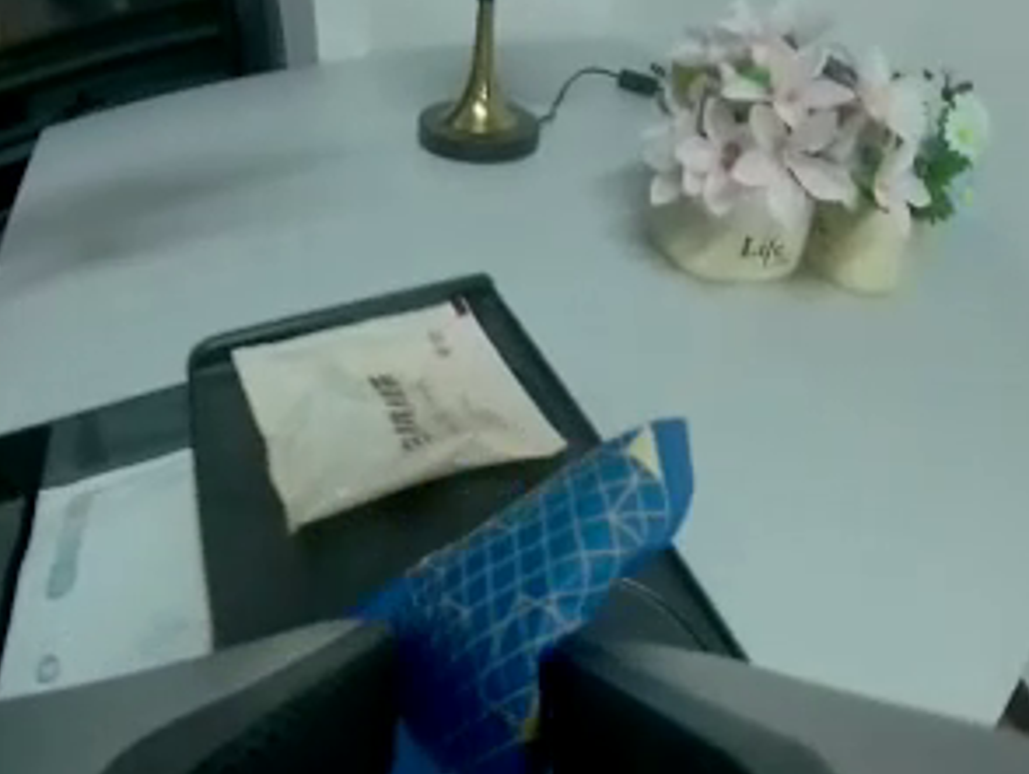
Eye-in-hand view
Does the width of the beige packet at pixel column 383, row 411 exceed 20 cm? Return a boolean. False
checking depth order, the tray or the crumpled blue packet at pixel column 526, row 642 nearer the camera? The crumpled blue packet.
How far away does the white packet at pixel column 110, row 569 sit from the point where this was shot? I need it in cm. Approximately 18.0 cm.
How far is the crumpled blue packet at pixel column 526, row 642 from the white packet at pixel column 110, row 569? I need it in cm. Approximately 18.1 cm.
